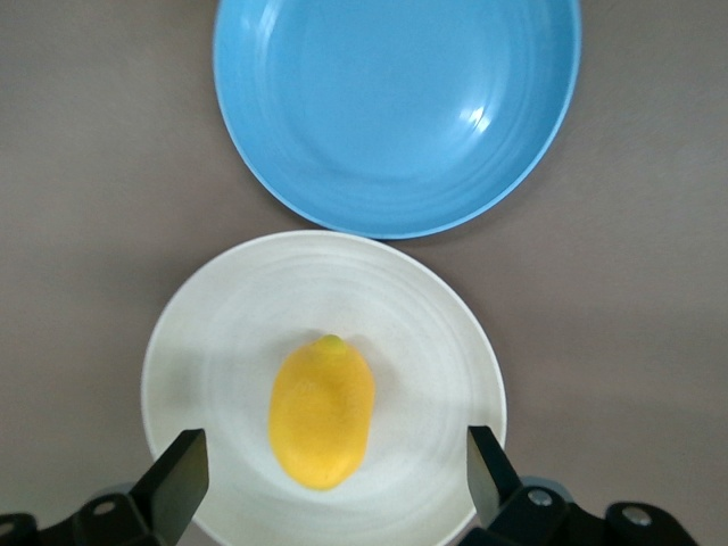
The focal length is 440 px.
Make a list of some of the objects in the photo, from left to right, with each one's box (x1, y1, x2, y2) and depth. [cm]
white plate: [142, 231, 506, 546], 28.7 cm
blue plate: [214, 0, 581, 239], 26.0 cm
yellow lemon: [268, 334, 375, 490], 24.2 cm

